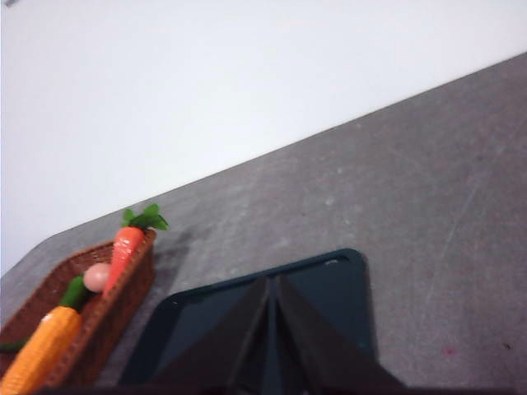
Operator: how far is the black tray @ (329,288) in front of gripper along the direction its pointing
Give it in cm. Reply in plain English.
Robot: Depth-wise, along the approach, the black tray @ (329,288) lies in front of the fingers by 20.8 cm.
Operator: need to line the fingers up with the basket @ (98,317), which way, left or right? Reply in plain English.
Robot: To center on the basket @ (98,317), the arm must translate left.
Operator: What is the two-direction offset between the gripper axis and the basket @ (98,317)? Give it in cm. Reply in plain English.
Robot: The alignment correction needed for the basket @ (98,317) in the gripper's frame is 18.9 cm to the left and 20.0 cm down.
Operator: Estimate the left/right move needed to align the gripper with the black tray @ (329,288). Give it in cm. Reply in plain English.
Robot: Lining my fingers up with the black tray @ (329,288) takes a sideways move of 5.9 cm to the right.
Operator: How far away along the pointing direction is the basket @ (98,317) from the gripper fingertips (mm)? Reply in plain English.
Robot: The remaining forward travel before the fingers are even with the basket @ (98,317) is 231 mm.
